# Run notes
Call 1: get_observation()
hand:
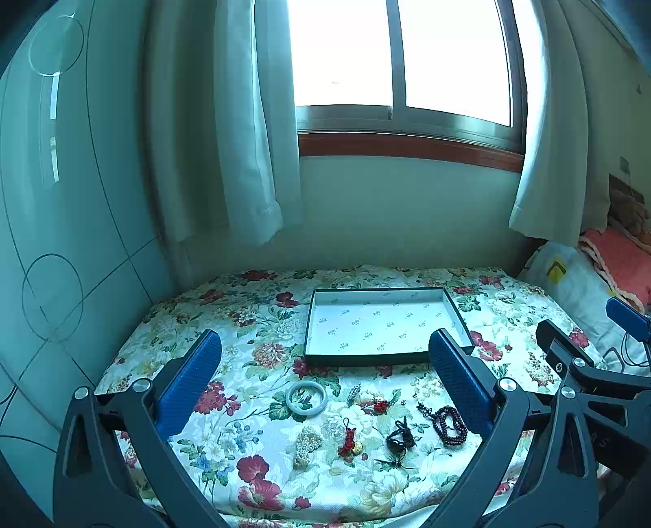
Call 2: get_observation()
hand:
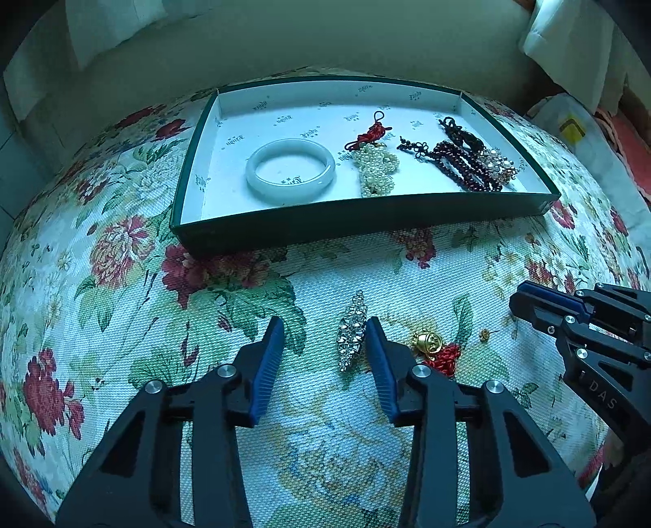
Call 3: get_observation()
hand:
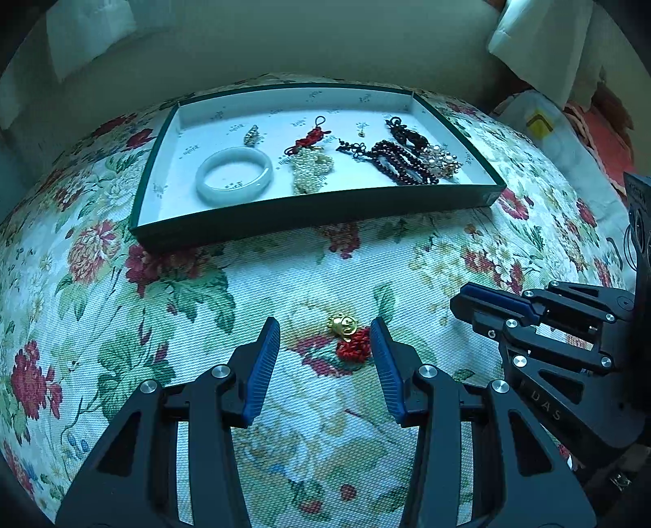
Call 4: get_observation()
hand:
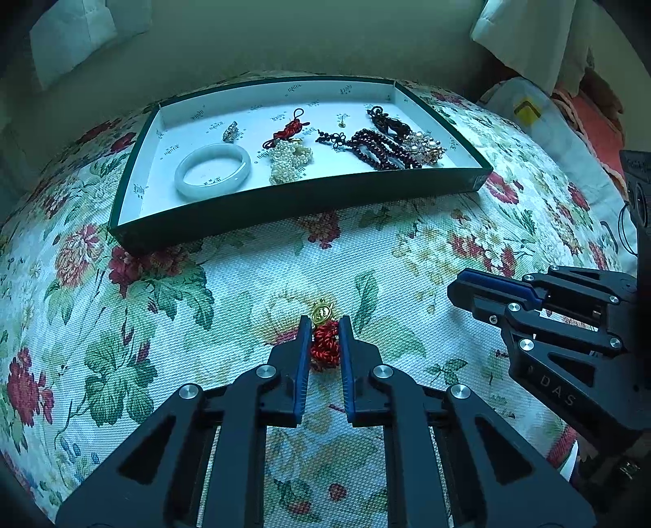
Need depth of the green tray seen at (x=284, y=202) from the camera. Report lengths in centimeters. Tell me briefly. Maybe 16.0 cm.
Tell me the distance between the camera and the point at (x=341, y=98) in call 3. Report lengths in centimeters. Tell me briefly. About 28.7 cm from the camera.
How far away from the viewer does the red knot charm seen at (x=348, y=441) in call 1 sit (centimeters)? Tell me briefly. Depth: 29.9 cm.
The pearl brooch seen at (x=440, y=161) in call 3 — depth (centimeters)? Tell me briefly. About 23.1 cm.
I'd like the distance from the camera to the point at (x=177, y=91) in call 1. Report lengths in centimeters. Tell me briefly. About 47.7 cm.
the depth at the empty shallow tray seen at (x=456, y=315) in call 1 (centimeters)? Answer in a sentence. I'd say 49.7 cm.
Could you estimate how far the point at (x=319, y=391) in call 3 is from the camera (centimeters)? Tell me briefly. About 12.8 cm.
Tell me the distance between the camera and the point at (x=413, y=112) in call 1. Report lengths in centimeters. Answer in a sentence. The camera is 70.8 cm from the point at (x=413, y=112) in call 1.
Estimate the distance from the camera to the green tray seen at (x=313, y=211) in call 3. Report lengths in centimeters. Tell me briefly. Estimated at 16.7 cm.
